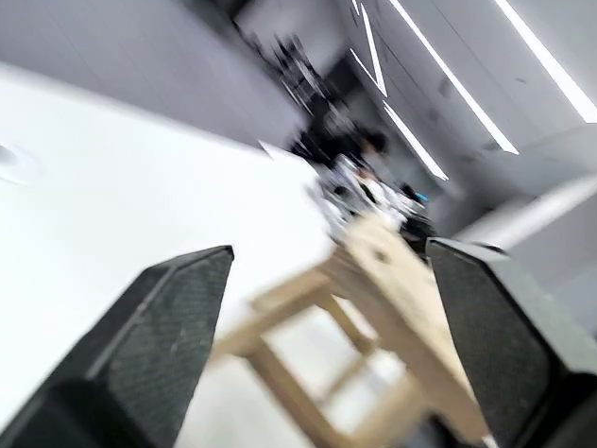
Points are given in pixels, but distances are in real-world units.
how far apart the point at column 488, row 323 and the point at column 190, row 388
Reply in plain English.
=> The estimated distance from the point at column 190, row 388 to the point at column 488, row 323 is 0.074 meters.
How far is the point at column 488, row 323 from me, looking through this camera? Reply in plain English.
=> The camera is separated from the point at column 488, row 323 by 0.063 meters.
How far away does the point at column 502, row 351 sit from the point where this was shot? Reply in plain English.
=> Along the camera's viewing axis, the point at column 502, row 351 is 0.058 meters out.
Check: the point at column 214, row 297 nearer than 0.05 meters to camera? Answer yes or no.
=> No.
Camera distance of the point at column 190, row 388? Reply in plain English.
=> The range from the camera to the point at column 190, row 388 is 0.072 meters.
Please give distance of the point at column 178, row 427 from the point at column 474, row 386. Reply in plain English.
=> The direct distance between the point at column 178, row 427 and the point at column 474, row 386 works out to 0.073 meters.
